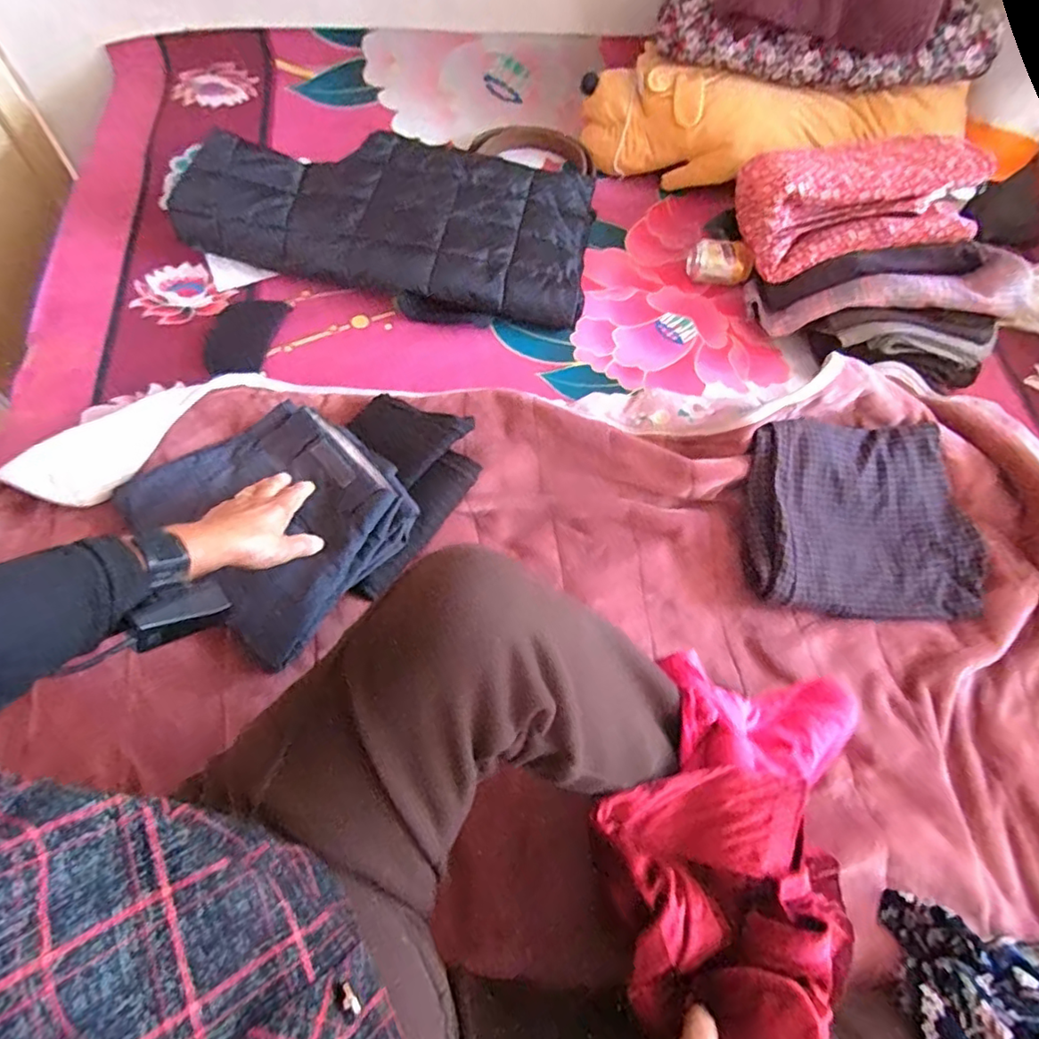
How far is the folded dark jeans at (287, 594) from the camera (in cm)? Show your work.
Edge pixels: (131, 477), (299, 655)
Actual size ≈ 27.5 cm
Apparent size = sqrt((299 - 131)^2 + (655 - 477)^2) = 245 px
Focal length ≈ 580 px
Depth = focal length * actual size / apparent size = 580 * 27.5 / 245 = 65.1 cm
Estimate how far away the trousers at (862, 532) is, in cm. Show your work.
Edge pixels: (740, 545), (984, 545)
Actual size ≈ 30.5 cm
Apparent size = 984 - 740 = 244 px
Depth = focal length * actual size / apparent size = 580 * 30.5 / 244 = 72.5 cm
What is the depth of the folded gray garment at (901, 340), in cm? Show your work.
Edge pixels: (805, 330), (991, 353)
Actual size ≈ 28.2 cm
Apparent size = sqrt((991 - 805)^2 + (353 - 330)^2) = 187 px
Depth = focal length * actual size / apparent size = 580 * 28.2 / 187 = 87.5 cm
